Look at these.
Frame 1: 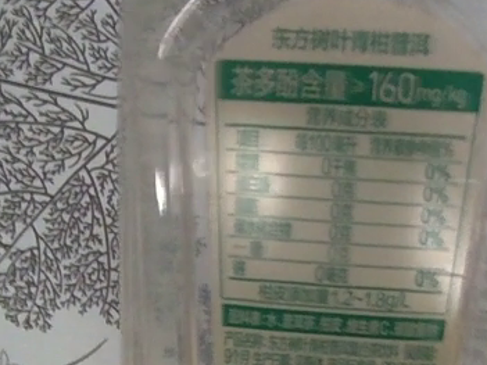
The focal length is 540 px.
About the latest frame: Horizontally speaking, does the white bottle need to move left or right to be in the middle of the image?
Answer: left
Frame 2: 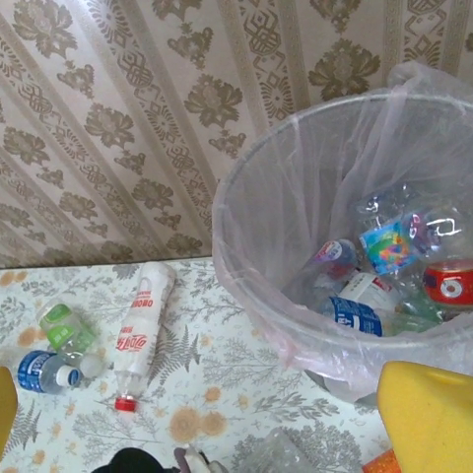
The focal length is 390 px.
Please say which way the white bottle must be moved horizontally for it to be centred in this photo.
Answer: right
